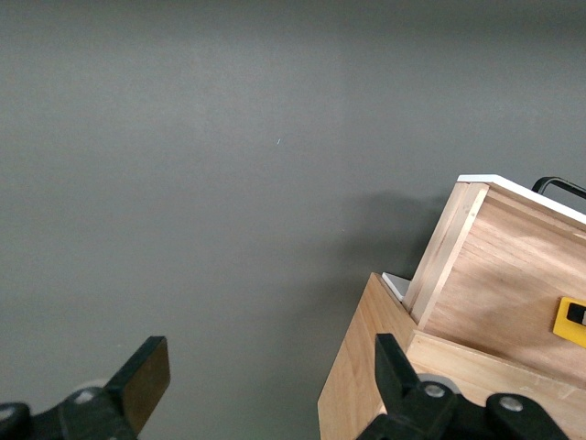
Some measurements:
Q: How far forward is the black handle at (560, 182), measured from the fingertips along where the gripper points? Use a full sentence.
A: Moving straight along its axis, the tool tip reaches the level of the black handle at (560, 182) after 0.260 m.
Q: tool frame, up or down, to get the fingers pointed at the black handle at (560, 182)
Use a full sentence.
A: To aim directly at the black handle at (560, 182), the end effector must shift, in its own frame, up.
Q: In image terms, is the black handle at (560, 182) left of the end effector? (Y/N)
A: N.
